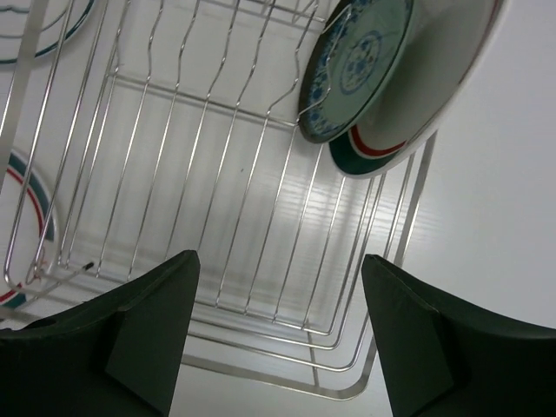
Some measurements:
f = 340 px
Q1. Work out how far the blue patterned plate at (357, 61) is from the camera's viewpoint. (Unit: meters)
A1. 0.279 meters

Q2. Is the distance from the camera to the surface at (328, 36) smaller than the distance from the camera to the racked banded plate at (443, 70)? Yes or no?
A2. no

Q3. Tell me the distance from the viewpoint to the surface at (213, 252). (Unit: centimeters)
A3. 35.6 centimeters

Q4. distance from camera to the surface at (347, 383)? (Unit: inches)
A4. 14.3 inches

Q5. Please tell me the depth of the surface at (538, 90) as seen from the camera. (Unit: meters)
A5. 0.367 meters

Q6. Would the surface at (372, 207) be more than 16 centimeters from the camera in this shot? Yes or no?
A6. yes

